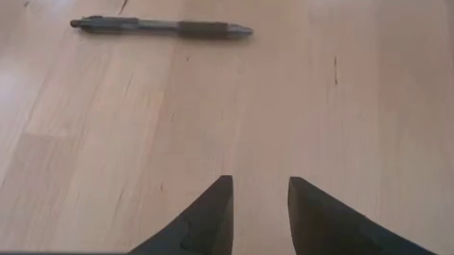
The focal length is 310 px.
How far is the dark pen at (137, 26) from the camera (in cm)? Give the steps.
True span ≈ 14.1 cm
Opposite edges: (70, 23), (251, 32)
Span in the image = √((251 - 70)² + (32 - 23)²) = 181 px
Distance = focal length × true span / span in the image = 310 × 14.1 / 181 = 24.1 cm
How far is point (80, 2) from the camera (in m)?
0.255
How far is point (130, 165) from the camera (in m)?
0.197
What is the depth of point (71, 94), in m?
0.222
